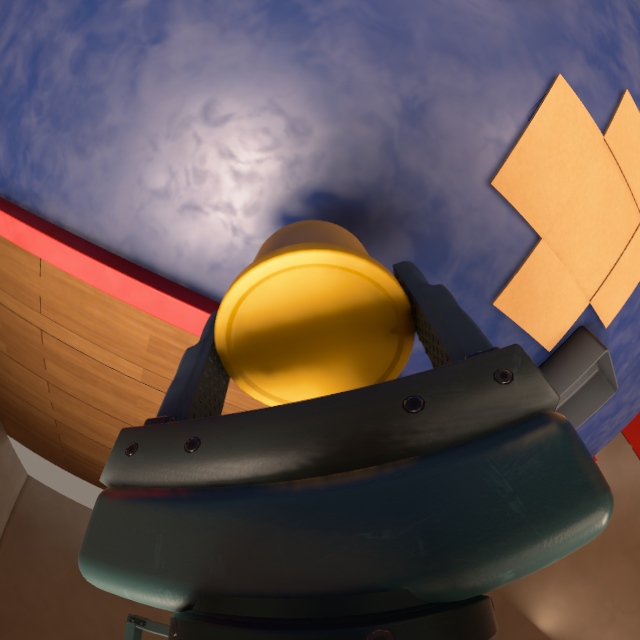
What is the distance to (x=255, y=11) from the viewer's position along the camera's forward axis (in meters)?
0.14

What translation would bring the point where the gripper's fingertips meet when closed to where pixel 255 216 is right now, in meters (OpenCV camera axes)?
(-0.049, -0.077, 0.086)

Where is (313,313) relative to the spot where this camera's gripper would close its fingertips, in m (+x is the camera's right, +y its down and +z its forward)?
(0.001, 0.006, -0.035)

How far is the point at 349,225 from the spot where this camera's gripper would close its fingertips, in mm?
121

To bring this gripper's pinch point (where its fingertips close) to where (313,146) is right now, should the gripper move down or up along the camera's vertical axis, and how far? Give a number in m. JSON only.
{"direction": "up", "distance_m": 0.125}

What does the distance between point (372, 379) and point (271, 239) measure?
86 mm

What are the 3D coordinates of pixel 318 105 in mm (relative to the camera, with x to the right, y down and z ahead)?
(-1, -163, 192)

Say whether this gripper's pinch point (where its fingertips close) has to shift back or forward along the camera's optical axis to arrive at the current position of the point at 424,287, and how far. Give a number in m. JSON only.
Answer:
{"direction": "back", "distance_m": 0.037}

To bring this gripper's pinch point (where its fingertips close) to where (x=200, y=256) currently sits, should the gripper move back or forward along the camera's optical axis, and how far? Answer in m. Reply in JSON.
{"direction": "forward", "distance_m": 0.101}

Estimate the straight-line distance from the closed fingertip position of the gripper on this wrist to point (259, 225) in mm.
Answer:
123

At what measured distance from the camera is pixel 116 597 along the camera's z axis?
1.97 m

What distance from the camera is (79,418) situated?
1.61 meters

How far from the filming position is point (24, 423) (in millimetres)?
1710

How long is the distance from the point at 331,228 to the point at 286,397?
8.7 cm

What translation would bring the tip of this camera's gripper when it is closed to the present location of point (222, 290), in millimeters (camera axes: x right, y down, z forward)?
(-87, -19, 121)

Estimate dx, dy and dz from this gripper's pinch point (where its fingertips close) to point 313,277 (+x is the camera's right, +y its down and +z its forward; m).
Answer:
(0.002, -0.007, -0.043)

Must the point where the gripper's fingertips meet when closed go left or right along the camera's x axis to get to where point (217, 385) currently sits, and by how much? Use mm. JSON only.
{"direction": "left", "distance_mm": 38}

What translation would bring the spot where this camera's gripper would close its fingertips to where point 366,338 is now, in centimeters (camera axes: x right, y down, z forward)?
(2.3, 1.6, -2.7)

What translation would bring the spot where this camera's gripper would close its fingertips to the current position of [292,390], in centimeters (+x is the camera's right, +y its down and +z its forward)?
(-0.9, 4.2, -1.3)

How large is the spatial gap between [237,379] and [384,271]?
0.258 ft
